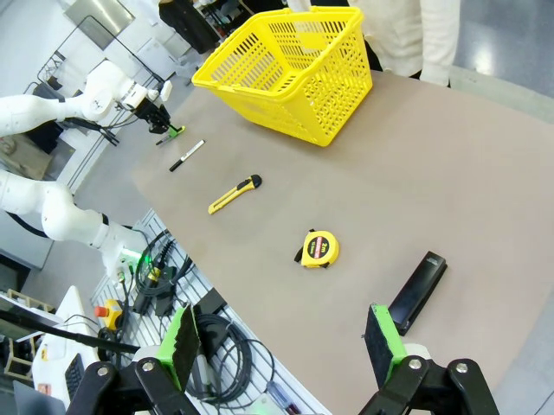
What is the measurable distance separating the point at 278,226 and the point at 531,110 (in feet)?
5.416

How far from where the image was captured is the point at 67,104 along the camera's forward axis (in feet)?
2.388

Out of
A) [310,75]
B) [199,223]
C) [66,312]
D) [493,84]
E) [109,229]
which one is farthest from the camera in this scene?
[493,84]

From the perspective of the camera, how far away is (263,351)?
64.4 cm

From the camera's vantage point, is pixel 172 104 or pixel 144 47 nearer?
pixel 172 104

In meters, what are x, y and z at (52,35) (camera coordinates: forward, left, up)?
(2.816, 2.901, 2.322)

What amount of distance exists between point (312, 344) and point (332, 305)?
6.8 centimetres

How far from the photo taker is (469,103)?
487 millimetres

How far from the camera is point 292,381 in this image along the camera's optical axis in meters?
0.576

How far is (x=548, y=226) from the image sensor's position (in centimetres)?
33.4

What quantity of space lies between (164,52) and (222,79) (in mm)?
4044

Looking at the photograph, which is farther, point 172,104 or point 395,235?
point 172,104

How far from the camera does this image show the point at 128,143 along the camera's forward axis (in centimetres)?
364.8

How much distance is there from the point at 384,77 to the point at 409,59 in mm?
134

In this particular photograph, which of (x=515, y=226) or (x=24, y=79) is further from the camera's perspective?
(x=24, y=79)

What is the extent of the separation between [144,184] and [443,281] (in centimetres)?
88.1

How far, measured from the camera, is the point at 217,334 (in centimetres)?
71.4

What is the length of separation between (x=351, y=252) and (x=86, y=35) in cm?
445.4

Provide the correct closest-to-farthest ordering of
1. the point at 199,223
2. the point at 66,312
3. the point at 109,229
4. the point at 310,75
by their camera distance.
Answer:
the point at 310,75
the point at 199,223
the point at 109,229
the point at 66,312

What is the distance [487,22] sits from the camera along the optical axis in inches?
63.89

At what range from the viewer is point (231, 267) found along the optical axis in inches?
23.91

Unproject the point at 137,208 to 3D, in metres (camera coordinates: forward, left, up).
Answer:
(2.741, 1.304, 0.053)

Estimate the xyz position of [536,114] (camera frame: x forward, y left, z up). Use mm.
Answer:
(1221, -1407, 543)
